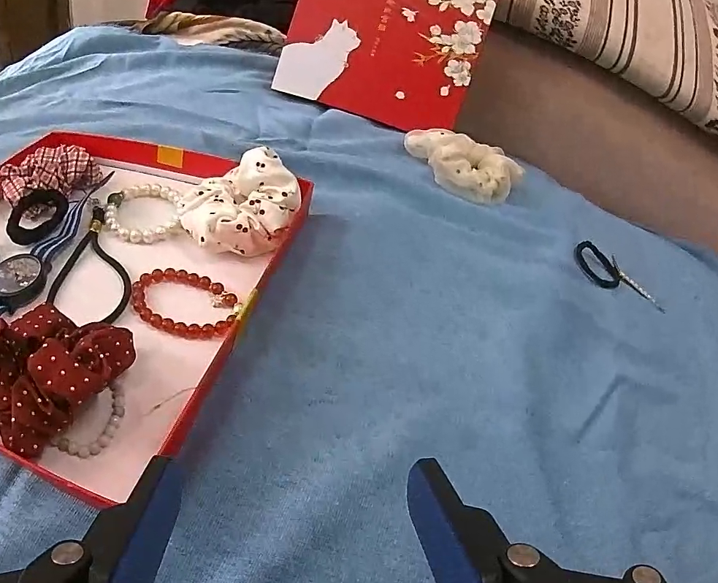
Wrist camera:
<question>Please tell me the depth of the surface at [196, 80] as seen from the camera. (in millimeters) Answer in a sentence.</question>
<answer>Judging by eye, the surface at [196, 80] is 524 millimetres from the camera.</answer>
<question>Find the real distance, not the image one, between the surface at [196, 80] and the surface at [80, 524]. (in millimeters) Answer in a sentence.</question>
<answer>The distance of the surface at [196, 80] from the surface at [80, 524] is about 546 millimetres.</answer>
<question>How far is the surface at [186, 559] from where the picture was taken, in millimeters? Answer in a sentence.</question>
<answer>In this image, the depth of the surface at [186, 559] is roughly 154 millimetres.</answer>
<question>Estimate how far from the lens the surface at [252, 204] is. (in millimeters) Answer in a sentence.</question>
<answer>The camera depth at the surface at [252, 204] is 273 millimetres.</answer>
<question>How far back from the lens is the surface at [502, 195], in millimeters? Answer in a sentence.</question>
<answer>The surface at [502, 195] lies at roughly 439 millimetres from the camera.</answer>
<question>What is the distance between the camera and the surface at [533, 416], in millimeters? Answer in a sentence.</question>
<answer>Looking through the camera, the surface at [533, 416] is about 260 millimetres away.</answer>
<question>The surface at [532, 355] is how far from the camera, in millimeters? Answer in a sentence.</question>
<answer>The camera depth at the surface at [532, 355] is 296 millimetres.</answer>
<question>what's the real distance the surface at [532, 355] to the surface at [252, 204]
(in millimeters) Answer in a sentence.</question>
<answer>The real-world distance between the surface at [532, 355] and the surface at [252, 204] is approximately 212 millimetres.</answer>
